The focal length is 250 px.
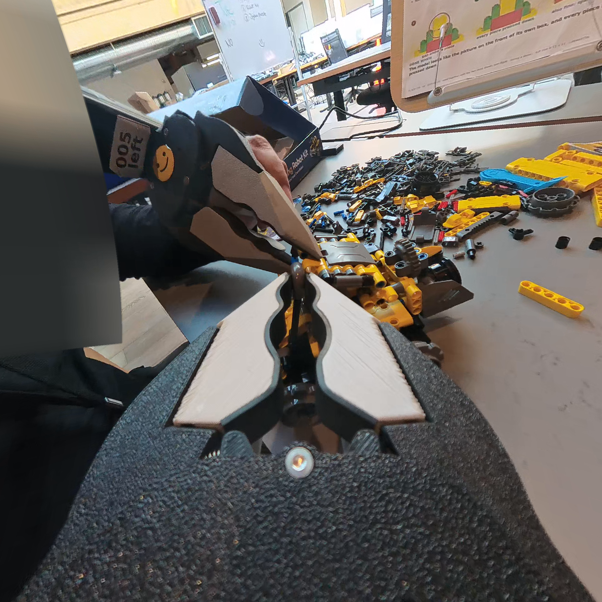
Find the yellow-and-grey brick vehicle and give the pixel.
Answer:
[384,280]

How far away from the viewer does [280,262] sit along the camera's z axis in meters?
0.158

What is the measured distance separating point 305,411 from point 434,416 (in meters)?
0.119

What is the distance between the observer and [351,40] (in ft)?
11.942

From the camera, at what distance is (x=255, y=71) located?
9.019ft

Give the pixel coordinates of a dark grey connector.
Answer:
[296,272]

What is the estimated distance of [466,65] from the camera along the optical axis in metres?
0.399

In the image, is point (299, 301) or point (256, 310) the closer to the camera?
point (256, 310)

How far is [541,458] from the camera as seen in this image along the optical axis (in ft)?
0.434

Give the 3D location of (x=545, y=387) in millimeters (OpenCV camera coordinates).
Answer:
(148, 52, 153)

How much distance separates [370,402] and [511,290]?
21.0 centimetres

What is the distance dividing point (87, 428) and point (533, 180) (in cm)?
50.0

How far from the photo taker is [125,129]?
6.67 inches

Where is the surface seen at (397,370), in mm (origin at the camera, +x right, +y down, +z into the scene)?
(30, 21, 77)

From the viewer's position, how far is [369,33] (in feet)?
11.390

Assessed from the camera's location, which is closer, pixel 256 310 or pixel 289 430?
pixel 256 310

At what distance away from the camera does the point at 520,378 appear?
0.529ft

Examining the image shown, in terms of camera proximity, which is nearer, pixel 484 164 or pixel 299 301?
pixel 299 301

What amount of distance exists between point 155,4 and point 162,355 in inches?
276.57
